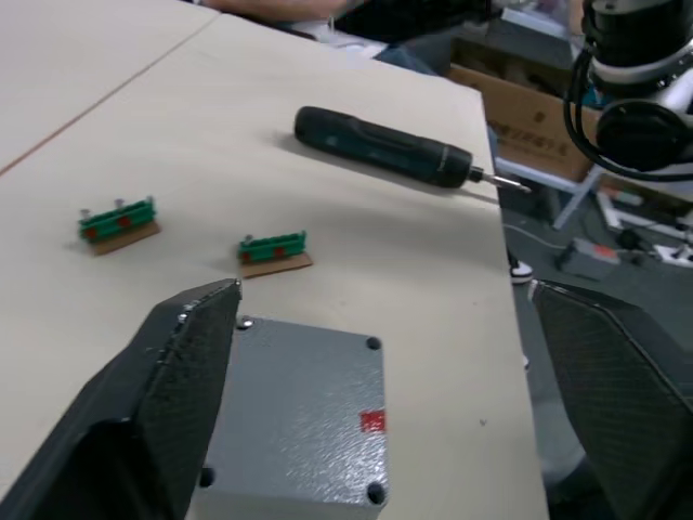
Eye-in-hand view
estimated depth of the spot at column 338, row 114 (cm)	39.8
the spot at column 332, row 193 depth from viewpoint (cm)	37.5
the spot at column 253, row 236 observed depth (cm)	31.7
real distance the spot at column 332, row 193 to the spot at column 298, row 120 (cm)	8.0
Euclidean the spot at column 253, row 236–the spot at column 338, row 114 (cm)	15.5
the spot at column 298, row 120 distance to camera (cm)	39.5
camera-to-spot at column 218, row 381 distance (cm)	8.5
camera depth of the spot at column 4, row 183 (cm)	30.2
